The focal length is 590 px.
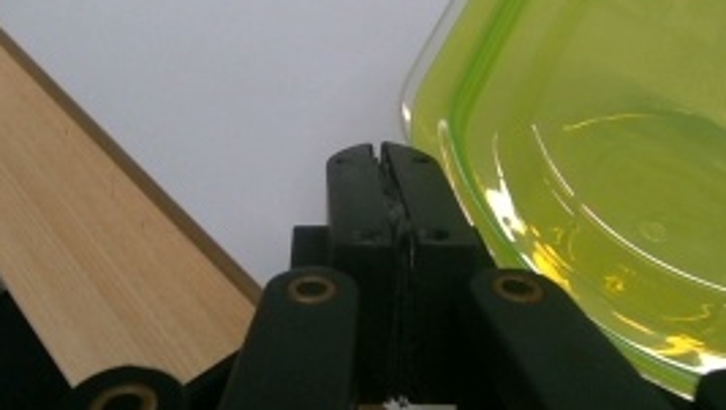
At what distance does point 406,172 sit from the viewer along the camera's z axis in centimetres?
10.2

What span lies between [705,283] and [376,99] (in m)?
0.101

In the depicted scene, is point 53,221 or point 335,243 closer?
point 335,243

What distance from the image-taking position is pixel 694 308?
12.9 centimetres

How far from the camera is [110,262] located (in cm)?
19.9

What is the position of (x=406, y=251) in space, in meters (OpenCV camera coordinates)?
(0.006, 0.006, 0.083)

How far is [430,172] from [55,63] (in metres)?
0.176

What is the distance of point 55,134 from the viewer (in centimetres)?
22.5

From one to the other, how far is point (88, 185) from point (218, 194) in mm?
66

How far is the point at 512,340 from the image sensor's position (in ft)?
0.210

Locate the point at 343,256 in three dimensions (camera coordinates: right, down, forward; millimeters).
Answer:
(-3, 7, 80)

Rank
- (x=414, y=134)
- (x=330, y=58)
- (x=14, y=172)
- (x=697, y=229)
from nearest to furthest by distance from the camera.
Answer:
(x=697, y=229), (x=414, y=134), (x=330, y=58), (x=14, y=172)

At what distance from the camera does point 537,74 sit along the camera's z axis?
171 mm

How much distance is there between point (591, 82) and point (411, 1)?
6.6cm

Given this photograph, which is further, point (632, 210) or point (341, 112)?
point (341, 112)

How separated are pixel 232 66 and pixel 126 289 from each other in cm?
8.3

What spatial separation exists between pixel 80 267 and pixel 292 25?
11.2cm

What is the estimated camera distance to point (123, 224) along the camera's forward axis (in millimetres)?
204

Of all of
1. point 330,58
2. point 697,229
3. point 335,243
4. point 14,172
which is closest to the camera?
point 335,243

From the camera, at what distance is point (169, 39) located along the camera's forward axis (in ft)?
0.691

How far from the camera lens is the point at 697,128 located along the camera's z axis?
0.154m

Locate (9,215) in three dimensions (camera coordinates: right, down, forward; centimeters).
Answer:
(-13.3, 0.4, 21.4)

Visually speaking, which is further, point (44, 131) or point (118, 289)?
point (44, 131)
